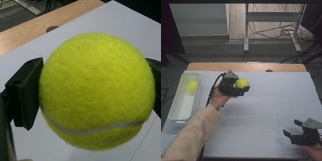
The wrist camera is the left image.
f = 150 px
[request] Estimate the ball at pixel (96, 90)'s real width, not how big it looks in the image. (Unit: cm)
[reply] around 6.4 cm
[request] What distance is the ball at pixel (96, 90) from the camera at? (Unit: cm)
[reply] around 7.0 cm
